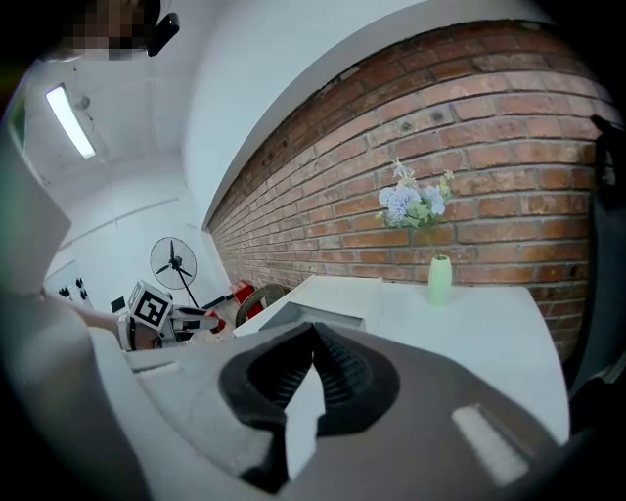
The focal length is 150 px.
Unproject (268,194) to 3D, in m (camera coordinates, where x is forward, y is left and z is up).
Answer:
(0.763, 0.250, 0.302)

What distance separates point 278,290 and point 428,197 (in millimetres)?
907

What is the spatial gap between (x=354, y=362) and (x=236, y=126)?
850mm

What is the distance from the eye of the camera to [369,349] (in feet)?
0.223

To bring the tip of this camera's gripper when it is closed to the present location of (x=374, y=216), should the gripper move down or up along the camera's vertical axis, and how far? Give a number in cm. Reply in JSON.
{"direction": "up", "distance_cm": 15.5}

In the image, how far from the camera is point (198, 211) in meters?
1.828

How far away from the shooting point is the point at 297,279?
2.813 ft

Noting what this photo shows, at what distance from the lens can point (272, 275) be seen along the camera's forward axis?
107.9cm

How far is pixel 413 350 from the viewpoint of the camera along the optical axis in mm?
61

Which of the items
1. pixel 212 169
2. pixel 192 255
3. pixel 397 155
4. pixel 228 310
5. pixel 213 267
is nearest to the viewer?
pixel 397 155

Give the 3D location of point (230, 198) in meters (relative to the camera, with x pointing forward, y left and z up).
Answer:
(1.153, 0.731, 0.448)

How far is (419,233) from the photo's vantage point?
363 mm

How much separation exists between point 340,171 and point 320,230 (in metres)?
0.245

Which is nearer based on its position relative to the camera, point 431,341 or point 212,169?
point 431,341

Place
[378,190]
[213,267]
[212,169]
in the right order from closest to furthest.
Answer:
[378,190] < [212,169] < [213,267]

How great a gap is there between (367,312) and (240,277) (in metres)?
1.879

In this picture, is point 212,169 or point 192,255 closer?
point 212,169

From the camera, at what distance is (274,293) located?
3.152ft

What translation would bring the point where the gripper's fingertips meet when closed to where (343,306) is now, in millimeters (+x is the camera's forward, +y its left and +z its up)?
(219, -75, -79)

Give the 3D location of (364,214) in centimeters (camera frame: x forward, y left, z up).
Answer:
(45.8, -16.2, 11.2)

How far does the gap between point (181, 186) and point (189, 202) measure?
1.126 feet

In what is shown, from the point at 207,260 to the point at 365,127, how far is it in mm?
2918

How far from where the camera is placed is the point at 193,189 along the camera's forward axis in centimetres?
167.4

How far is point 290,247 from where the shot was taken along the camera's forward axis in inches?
31.23

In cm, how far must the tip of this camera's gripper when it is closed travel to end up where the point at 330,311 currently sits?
24.6

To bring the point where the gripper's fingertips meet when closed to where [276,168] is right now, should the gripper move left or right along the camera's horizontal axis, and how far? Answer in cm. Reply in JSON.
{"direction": "left", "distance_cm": 17.6}

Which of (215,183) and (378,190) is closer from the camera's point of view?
(378,190)
